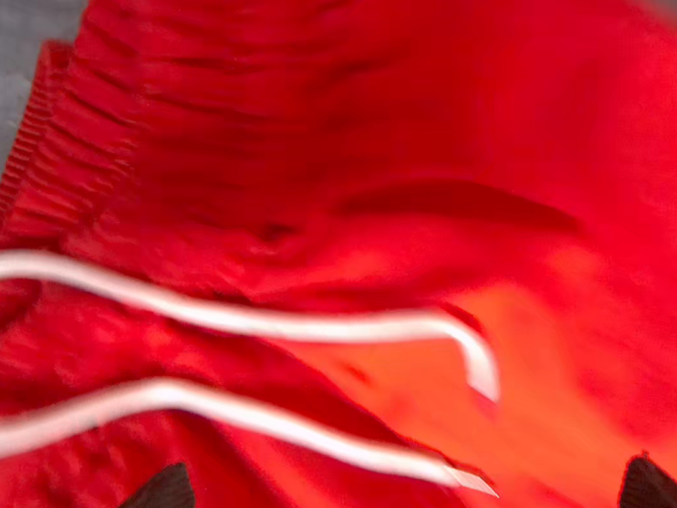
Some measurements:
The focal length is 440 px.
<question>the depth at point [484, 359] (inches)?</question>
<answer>5.8</answer>
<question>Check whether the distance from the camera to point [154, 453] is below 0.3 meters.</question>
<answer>yes</answer>
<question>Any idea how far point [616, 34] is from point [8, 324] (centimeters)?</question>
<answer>18.9</answer>
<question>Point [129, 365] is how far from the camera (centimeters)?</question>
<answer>14.8</answer>
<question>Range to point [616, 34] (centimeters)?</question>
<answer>11.7</answer>
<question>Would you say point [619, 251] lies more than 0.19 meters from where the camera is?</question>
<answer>no</answer>
